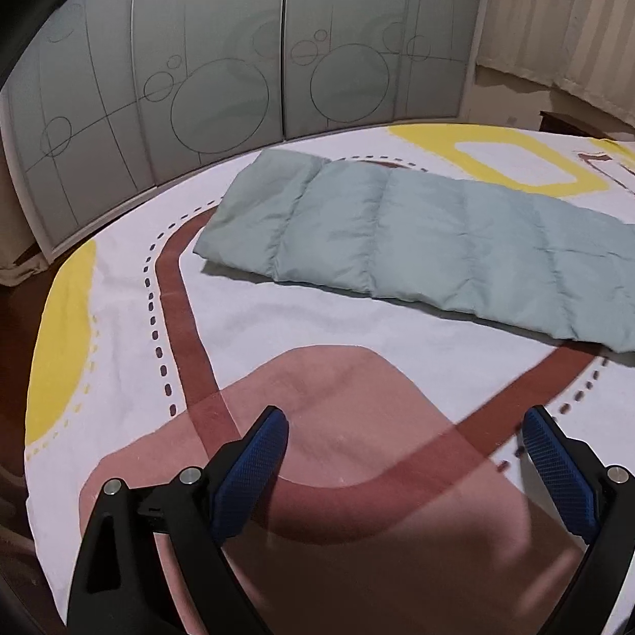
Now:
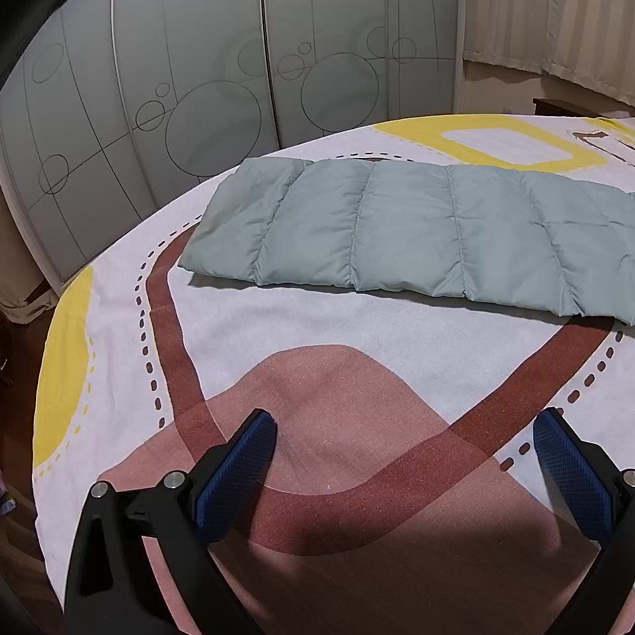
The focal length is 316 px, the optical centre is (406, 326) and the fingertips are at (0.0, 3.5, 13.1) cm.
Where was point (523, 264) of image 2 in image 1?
[526, 287]
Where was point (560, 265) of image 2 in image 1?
[559, 291]
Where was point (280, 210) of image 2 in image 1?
[298, 207]
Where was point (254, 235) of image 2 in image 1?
[272, 231]
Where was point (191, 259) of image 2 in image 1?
[208, 247]
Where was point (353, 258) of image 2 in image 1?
[371, 266]
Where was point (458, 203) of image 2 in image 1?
[470, 221]
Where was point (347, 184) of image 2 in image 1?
[367, 190]
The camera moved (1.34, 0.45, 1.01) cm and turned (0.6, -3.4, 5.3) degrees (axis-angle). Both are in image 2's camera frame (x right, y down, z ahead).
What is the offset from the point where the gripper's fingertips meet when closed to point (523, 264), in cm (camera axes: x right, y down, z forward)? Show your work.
In image 1: (526, 287)
Lens distortion: small
Without the rotation = (526, 287) rotated by (-0.6, 3.4, -5.3) degrees = (544, 277)
Parallax in x = 544 - 523 = 21 px
Pixels from centre = 544 - 406 = 138 px
Depth = (focal length * move right - pixels from centre * move ahead) / parallax = (316 * 1.34 - 138 * 1.01) / 21 = (423.44 - 139.38) / 21 = 284.06 / 21 = 13.5 cm
Right of the camera ≈ 5.3 cm
Down from the camera ≈ -2.8 cm
From the fingertips = (right, down, depth) - fingertips = (5.3, -2.8, 13.5) - (0.0, 3.5, 13.1) = (5.3, -6.3, 0.4) cm
Between the fingers? no
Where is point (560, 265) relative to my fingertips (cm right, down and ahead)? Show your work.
In image 1: (559, 291)
Lens distortion: noticeable, but triangulation still works here
Without the rotation = (559, 291) rotated by (-0.6, 3.4, -5.3) degrees = (579, 278)
Parallax in x = 579 - 560 = 19 px
Pixels from centre = 579 - 406 = 173 px
Depth = (focal length * move right - pixels from centre * move ahead) / parallax = (316 * 1.34 - 173 * 1.01) / 19 = (423.44 - 174.73) / 19 = 248.71 / 19 = 13.1 cm
Right of the camera ≈ 7.1 cm
Down from the camera ≈ -2.8 cm
From the fingertips = (right, down, depth) - fingertips = (7.1, -2.8, 13.1) - (0.0, 3.5, 13.1) = (7.1, -6.3, 0.0) cm
Between the fingers? no
